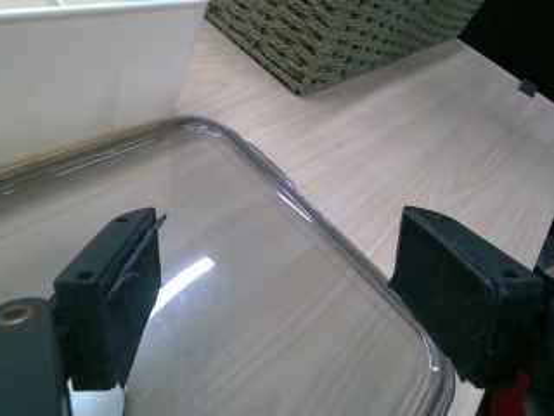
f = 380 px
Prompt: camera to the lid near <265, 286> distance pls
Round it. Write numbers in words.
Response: eighteen centimetres

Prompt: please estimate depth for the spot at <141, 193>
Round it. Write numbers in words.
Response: eighteen centimetres

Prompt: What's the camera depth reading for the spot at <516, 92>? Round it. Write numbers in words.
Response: forty-nine centimetres

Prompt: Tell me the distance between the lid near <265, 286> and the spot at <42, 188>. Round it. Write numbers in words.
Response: eleven centimetres

